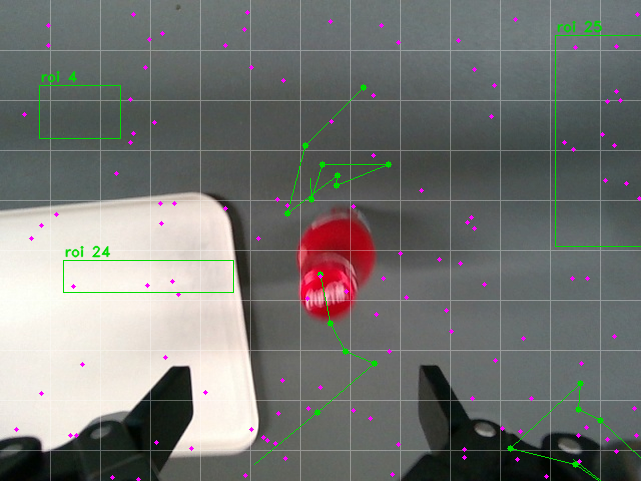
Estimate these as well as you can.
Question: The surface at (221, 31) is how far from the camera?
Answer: Looks like 32.7 cm.

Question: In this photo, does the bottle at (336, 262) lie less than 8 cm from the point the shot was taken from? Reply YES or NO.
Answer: NO

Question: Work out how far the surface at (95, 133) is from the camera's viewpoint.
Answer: 34.7 cm or so.

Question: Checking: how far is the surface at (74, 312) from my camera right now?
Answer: It's 37.9 cm away.

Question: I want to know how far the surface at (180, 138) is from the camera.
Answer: Looks like 34.5 cm.

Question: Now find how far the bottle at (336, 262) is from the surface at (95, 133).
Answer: Estimated: 28.9 cm.

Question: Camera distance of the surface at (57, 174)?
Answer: Around 35.5 cm.

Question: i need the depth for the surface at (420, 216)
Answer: Close to 34.7 cm.

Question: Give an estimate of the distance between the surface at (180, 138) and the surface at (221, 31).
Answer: 9.8 cm

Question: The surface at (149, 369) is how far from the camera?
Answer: 38.6 cm, roughly.

